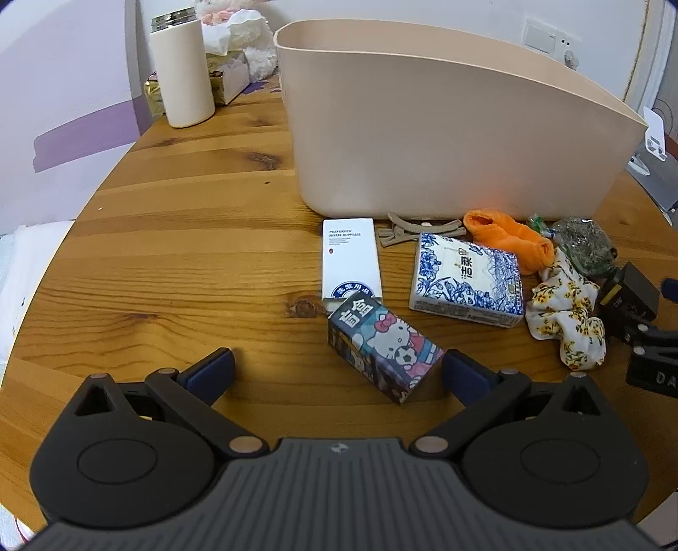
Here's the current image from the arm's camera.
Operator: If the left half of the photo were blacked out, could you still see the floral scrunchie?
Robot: yes
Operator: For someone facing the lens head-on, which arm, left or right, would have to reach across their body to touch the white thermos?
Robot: left
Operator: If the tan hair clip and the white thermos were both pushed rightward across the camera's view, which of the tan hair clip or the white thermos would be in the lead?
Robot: the tan hair clip
